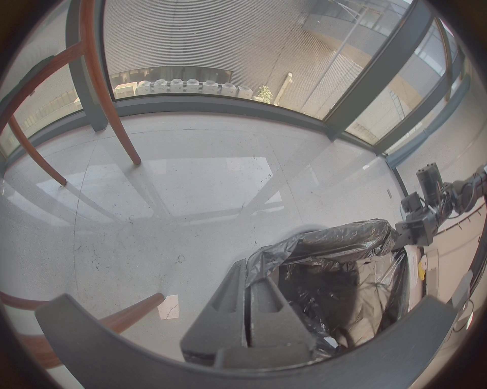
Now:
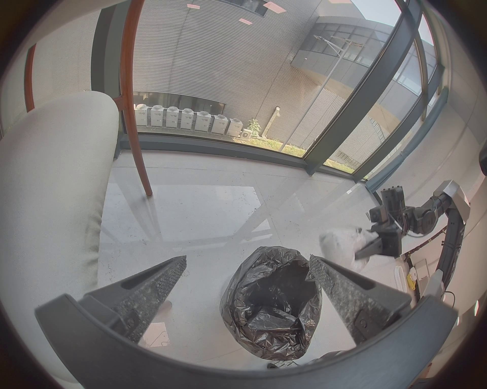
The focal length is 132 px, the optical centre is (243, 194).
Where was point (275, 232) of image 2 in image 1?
[293, 204]
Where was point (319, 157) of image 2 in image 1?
[342, 120]
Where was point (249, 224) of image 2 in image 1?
[263, 194]
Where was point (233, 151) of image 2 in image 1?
[242, 107]
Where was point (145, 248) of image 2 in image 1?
[134, 227]
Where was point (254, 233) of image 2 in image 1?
[268, 205]
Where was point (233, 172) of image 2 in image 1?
[241, 131]
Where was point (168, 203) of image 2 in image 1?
[161, 171]
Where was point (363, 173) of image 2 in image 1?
[384, 146]
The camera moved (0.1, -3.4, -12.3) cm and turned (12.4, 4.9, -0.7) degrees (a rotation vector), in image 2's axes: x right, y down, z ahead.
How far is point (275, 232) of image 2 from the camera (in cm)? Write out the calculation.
Match in image 1: (293, 204)
Lens distortion: small
With the camera's turn undone = (293, 204) rotated by (-12.4, -4.9, 0.7) degrees = (282, 234)
Shift in x = 282 - 275 = 7 px, too small to triangulate
Depth by eye ≈ 61.8 cm
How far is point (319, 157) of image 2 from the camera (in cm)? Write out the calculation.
Match in image 1: (342, 120)
Lens distortion: too large to triangulate
Depth by eye ≈ 103.4 cm
